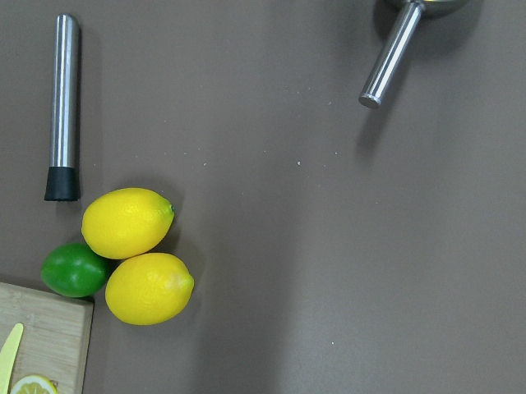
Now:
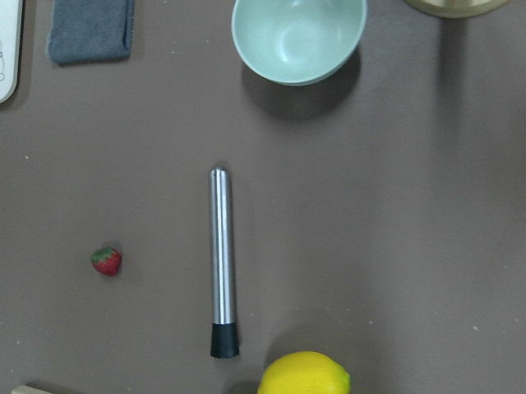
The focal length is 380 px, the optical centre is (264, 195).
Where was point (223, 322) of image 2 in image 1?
[59, 165]
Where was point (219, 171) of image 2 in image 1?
[66, 18]
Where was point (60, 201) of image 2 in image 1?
out of view
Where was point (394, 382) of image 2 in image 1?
[224, 222]
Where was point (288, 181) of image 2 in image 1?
[137, 30]
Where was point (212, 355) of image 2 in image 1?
[45, 199]
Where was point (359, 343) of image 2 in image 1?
[194, 187]
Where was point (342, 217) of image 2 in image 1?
[185, 65]
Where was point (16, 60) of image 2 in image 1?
out of view
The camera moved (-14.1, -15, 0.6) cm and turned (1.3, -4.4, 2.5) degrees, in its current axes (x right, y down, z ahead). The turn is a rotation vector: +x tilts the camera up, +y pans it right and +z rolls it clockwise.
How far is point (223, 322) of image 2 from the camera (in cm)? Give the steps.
In image 1: (59, 165)
Lens distortion: small
Corrected for the turn = (59, 165) rotated by (-1.3, 4.4, -2.5) degrees = (95, 183)
Shift in y = 183 - 322 = -139 px
Pixels from centre = 183 - 195 = -12 px
Depth = (focal length · move down - pixels from centre · move ahead) / shift = (380 · (-15) - (-12) · 0.6) / (-139) = (-5700 - (-7.2)) / (-139) = -5692.8 / (-139) = 41.0 cm
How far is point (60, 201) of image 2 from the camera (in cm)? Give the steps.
In image 1: out of view, so can't triangulate
Depth ≈ 50.0 cm
